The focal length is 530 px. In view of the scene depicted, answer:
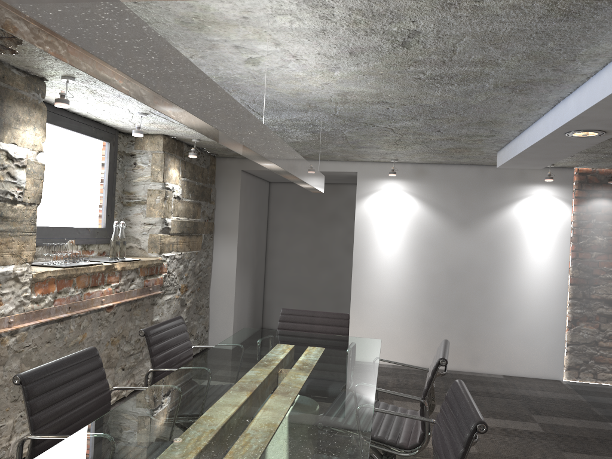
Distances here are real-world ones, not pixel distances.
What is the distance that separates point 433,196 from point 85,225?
338cm

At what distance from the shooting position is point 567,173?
17.6ft

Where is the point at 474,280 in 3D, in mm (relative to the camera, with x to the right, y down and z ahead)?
(1749, 523, 5489)

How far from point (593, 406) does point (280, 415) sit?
3756mm

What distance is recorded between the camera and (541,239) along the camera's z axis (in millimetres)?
5390

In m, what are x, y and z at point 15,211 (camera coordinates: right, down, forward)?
(-1.55, -0.09, 2.82)

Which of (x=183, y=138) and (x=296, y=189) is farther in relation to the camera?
(x=296, y=189)

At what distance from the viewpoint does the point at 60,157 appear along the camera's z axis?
3804 mm

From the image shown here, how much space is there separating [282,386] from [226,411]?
385 millimetres

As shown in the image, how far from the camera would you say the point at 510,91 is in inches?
107

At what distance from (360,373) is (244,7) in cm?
168

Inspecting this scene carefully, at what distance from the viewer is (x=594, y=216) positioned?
15.5ft

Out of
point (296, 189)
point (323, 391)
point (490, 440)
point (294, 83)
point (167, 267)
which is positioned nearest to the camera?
point (323, 391)

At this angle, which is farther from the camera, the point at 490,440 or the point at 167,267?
the point at 167,267

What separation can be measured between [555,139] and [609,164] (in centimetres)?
159

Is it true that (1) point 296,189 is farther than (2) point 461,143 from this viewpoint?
Yes

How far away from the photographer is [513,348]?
542 centimetres

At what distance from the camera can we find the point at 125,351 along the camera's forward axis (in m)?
4.06

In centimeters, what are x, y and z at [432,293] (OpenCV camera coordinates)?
(133, 67, 556)

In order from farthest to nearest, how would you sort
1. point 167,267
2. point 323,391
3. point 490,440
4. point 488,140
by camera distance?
point 167,267
point 488,140
point 490,440
point 323,391

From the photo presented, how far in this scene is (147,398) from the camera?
2.01 meters

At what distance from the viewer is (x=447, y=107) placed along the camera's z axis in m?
3.15

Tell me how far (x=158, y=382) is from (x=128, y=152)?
9.61 feet
